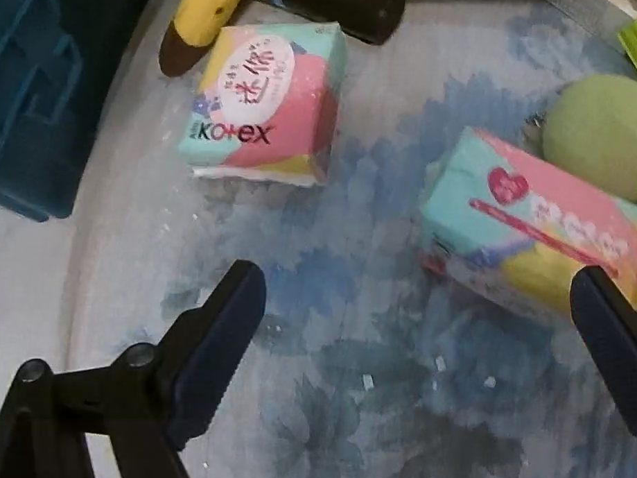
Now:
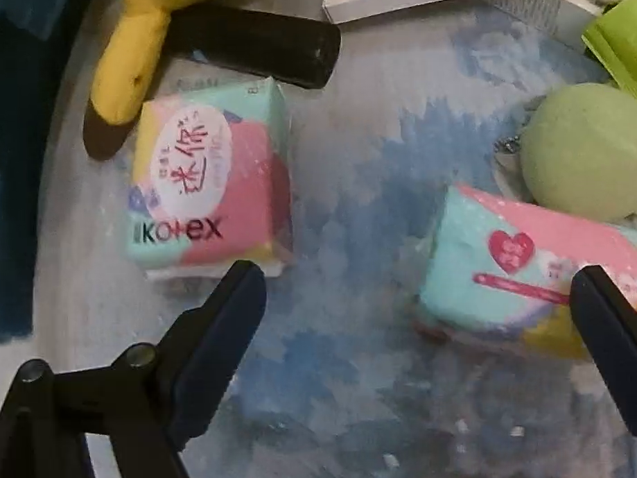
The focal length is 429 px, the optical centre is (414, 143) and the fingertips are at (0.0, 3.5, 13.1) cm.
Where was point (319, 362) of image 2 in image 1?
[326, 277]
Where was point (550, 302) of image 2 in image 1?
[532, 237]
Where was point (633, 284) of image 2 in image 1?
[611, 243]
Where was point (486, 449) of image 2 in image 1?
[457, 391]
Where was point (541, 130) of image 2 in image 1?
[564, 108]
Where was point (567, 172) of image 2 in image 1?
[581, 148]
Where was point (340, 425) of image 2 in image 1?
[330, 338]
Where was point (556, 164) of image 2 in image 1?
[572, 140]
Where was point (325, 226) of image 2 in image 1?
[360, 161]
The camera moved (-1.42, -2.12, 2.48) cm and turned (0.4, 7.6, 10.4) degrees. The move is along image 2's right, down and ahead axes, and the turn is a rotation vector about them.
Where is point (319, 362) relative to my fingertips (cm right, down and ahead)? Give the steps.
Same point in image 1: (326, 277)
Lens distortion: too large to triangulate
Estimated depth ~ 17.2 cm
Right of the camera ~ -4.3 cm
Down from the camera ~ 9.9 cm
From the fingertips = (right, down, depth) - fingertips = (-4.3, 9.9, 17.2) - (0.0, 3.5, 13.1) = (-4.3, 6.4, 4.1) cm
Between the fingers? no
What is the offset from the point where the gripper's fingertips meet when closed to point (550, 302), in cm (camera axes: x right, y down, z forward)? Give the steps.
Same point in image 1: (532, 237)
Lens distortion: too large to triangulate
Estimated depth ~ 11.7 cm
Right of the camera ~ 4.0 cm
Down from the camera ~ 4.7 cm
From the fingertips = (right, down, depth) - fingertips = (4.0, 4.7, 11.7) - (0.0, 3.5, 13.1) = (4.0, 1.2, -1.4) cm
Between the fingers? maybe
